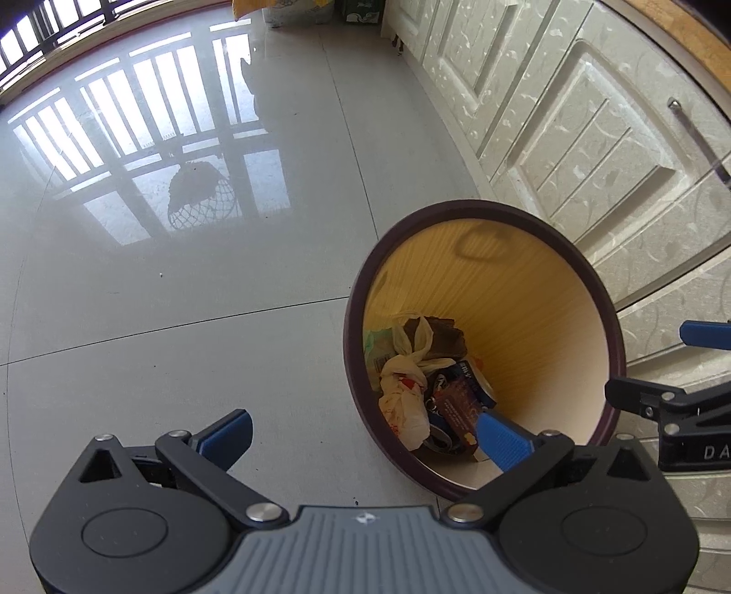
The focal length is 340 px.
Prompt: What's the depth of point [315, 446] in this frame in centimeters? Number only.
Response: 44

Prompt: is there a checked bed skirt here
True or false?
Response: False.

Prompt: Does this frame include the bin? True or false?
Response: True.

